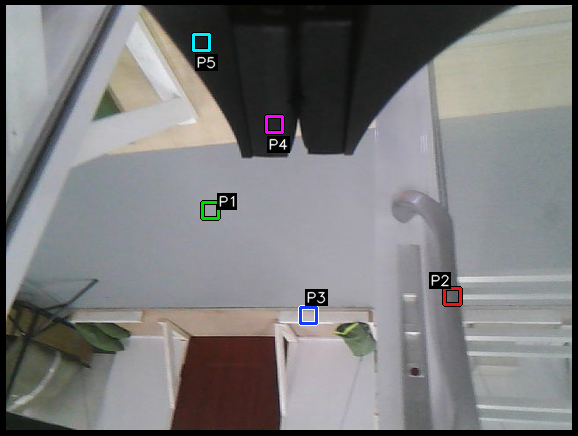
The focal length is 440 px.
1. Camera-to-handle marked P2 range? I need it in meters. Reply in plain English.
Depth: 0.43 m.
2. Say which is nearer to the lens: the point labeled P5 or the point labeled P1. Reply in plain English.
The point labeled P5 is closer to the camera.
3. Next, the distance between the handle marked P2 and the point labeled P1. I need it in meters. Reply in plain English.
Close to 1.62 m.
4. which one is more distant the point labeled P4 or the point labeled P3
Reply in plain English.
The farther one is the point labeled P3.
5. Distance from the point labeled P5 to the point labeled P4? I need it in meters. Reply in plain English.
approx 0.03 m
